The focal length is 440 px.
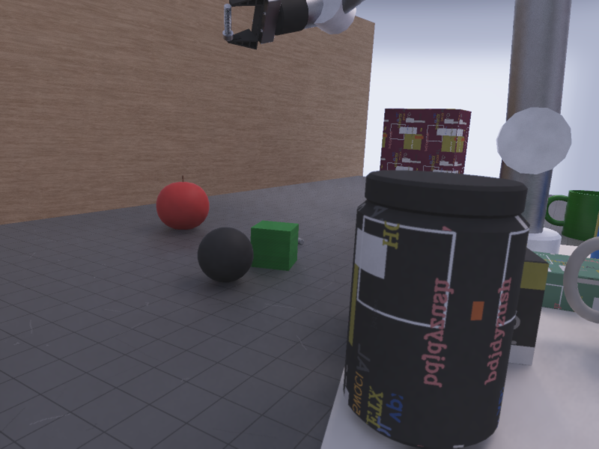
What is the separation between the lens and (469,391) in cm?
21.4

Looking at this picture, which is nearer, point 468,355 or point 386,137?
point 468,355

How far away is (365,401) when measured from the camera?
23.4 cm

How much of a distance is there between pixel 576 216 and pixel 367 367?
68.9 cm

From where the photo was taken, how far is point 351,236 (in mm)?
693

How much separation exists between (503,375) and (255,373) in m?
0.148

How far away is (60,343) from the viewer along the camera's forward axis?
1.033 ft

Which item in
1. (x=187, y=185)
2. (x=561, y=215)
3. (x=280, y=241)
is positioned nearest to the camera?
(x=280, y=241)

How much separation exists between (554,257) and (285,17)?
1.899ft

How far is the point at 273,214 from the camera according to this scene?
0.847 metres

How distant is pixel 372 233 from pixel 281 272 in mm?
291

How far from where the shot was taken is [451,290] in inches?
7.96

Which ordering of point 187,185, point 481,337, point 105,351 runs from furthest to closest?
1. point 187,185
2. point 105,351
3. point 481,337

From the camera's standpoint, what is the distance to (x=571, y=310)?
0.424m

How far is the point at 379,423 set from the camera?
0.228 m

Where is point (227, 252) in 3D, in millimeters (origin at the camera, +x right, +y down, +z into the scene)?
(-70, 27, 429)

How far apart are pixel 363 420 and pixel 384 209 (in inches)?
4.44

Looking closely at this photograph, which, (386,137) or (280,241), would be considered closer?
(280,241)

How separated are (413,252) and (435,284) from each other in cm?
1.8

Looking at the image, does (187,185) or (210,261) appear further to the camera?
(187,185)

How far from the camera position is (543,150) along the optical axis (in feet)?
1.872

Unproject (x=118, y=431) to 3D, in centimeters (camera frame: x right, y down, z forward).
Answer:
(-9.3, 10.6, 22.8)

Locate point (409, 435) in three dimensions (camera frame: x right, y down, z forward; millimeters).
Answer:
(54, 104, 220)
